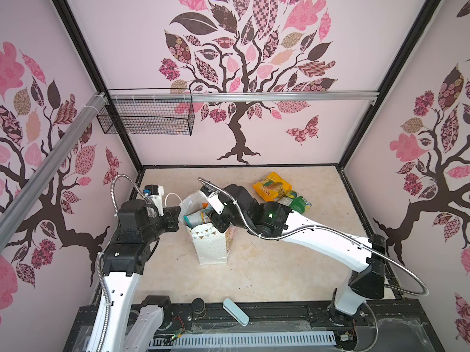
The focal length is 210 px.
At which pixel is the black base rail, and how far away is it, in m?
(176, 321), 0.735 m
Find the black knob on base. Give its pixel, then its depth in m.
(198, 304), 0.687 m
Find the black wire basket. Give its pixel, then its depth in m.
(170, 111), 0.964 m
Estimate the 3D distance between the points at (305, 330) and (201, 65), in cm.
105.5
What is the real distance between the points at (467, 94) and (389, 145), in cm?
31.6
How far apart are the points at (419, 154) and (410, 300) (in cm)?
55.8
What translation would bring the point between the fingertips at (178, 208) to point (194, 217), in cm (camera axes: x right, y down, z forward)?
4.1, 4.3, 7.9
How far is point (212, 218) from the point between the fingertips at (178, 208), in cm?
17.3
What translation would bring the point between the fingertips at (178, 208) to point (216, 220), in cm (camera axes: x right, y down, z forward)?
13.5, 2.4, -11.0
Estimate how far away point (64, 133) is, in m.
0.71
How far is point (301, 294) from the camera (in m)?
0.81
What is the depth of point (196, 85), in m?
0.92
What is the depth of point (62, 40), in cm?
71.1
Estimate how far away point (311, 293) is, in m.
0.82
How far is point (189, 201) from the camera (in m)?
0.80
